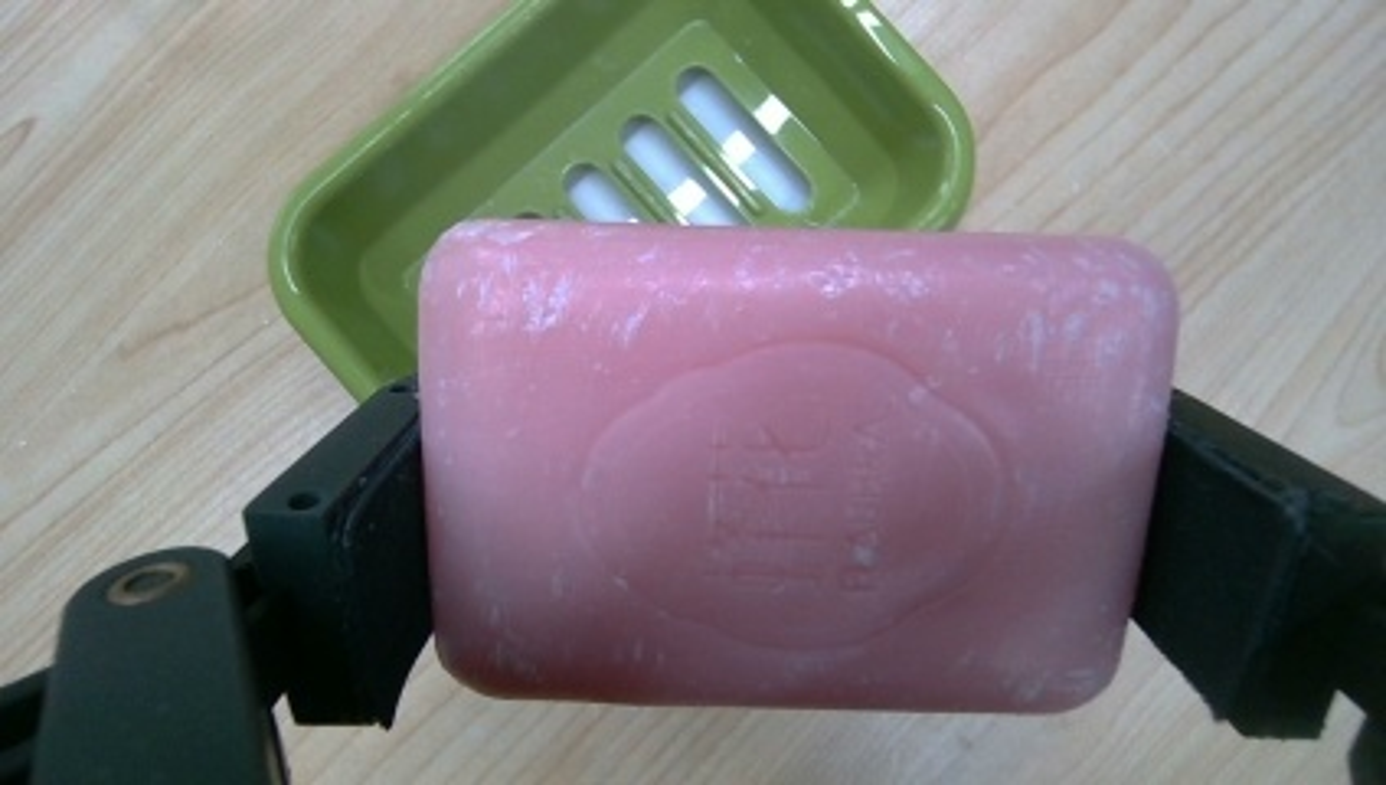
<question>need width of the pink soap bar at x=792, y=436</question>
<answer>4.9 centimeters.</answer>
